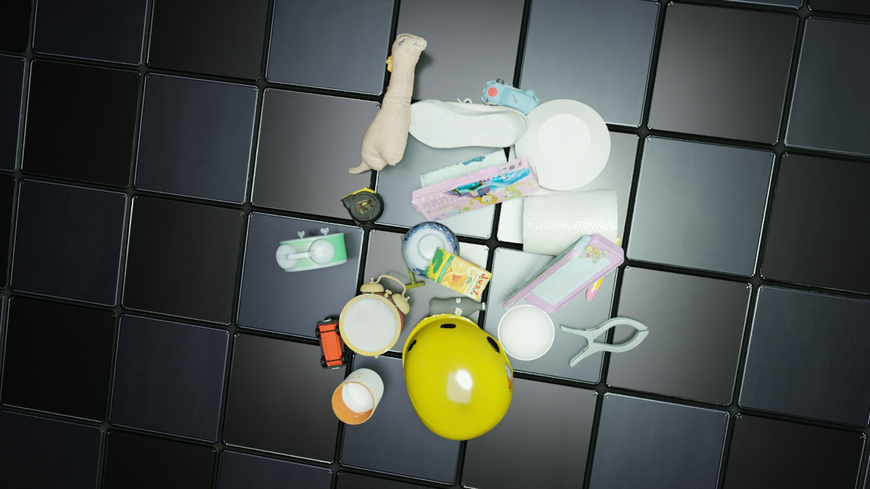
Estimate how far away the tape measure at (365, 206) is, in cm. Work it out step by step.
Edges: (349, 214), (382, 197)
True size parallel to the image plane ≈ 7.2 cm
Size in the image = √((382 − 349)² + (214 − 197)²) = 37 px
Focal length ≈ 620 px
Depth = focal length × true size / size in the image = 620 × 7.2 / 37 = 120.6 cm
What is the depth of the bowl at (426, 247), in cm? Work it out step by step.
Edges: (404, 262), (451, 230)
True size parallel to the image plane ≈ 10.9 cm
Size in the image = √((451 − 404)² + (262 − 230)²) = 57 px
Depth = focal length × true size / size in the image = 620 × 10.9 / 57 = 118.6 cm
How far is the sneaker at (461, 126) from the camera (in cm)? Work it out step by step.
Edges: (409, 121), (524, 132)
True size parallel to the image plane ≈ 21.6 cm
Size in the image = √((524 − 409)² + (132 − 121)²) = 116 px
Depth = focal length × true size / size in the image = 620 × 21.6 / 116 = 115.4 cm
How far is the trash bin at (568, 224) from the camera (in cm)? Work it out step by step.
Edges: (522, 226), (618, 220)
True size parallel to the image plane ≈ 17.6 cm
Size in the image = √((618 − 522)² + (226 − 220)²) = 96 px
Depth = focal length × true size / size in the image = 620 × 17.6 / 96 = 113.7 cm
